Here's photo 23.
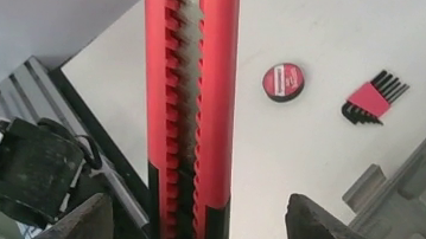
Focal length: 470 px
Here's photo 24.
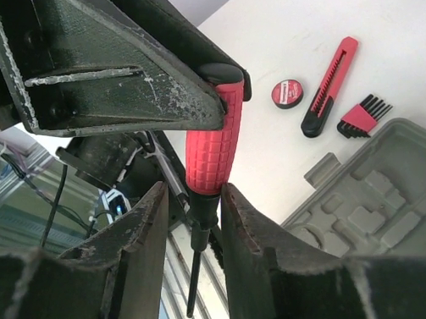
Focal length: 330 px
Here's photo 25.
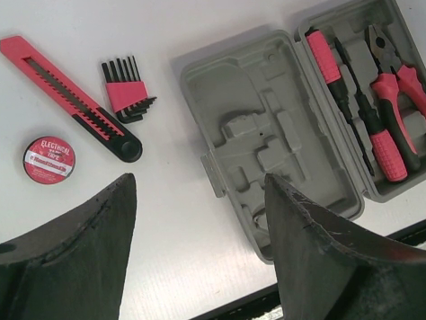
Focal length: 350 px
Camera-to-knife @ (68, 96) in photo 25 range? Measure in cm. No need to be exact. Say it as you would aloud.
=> Thirty-one centimetres
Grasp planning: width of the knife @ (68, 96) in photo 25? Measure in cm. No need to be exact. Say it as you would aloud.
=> Two centimetres
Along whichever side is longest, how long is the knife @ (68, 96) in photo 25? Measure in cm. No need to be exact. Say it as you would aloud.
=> Sixteen centimetres
